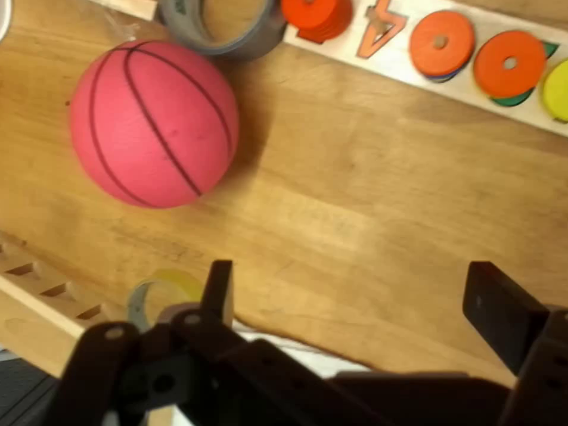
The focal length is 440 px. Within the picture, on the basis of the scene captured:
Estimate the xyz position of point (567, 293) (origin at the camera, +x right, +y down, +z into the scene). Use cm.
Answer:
(19.0, 5.4, 30.0)

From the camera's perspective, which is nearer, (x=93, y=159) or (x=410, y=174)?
(x=93, y=159)

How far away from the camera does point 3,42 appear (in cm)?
43.1

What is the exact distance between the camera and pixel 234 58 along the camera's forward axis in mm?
331

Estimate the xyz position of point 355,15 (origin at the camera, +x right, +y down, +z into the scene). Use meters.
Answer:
(0.048, -0.135, 0.302)

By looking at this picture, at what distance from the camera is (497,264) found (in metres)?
0.312

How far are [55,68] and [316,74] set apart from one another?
0.857 ft

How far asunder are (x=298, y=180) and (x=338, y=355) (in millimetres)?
152

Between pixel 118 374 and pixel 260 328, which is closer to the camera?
pixel 118 374

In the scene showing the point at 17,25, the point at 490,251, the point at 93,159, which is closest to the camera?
the point at 93,159

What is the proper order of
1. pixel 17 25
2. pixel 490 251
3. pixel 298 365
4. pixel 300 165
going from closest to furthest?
pixel 298 365 < pixel 490 251 < pixel 300 165 < pixel 17 25

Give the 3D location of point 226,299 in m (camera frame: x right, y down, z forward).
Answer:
(-0.017, 0.026, 0.131)

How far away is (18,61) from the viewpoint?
429mm

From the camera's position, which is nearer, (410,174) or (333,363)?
(410,174)

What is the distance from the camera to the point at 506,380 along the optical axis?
0.327 metres

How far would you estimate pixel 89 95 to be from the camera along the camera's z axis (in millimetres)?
275

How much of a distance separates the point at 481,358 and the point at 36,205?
1.466ft

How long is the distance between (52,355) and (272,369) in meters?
0.516

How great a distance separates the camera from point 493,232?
0.309 meters

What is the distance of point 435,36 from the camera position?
0.265m

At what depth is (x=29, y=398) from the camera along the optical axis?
1236mm

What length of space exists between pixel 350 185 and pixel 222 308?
228 mm

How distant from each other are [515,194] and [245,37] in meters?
0.210
